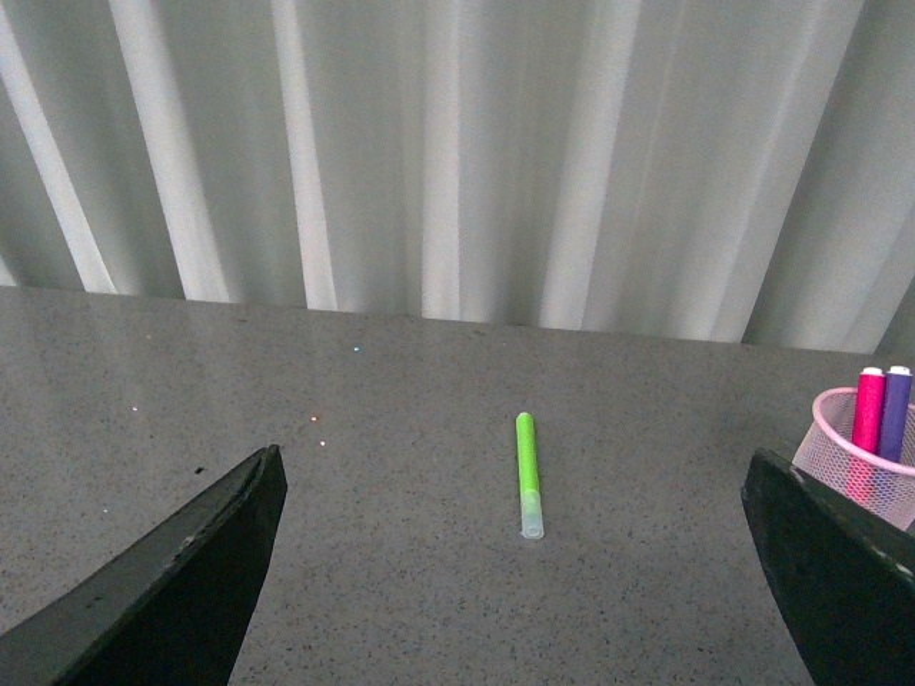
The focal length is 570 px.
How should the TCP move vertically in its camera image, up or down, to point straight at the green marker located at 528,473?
Down.
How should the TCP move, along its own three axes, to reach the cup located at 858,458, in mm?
Right by 259 mm, down by 180 mm, forward by 213 mm.
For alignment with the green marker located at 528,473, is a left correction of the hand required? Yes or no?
No.
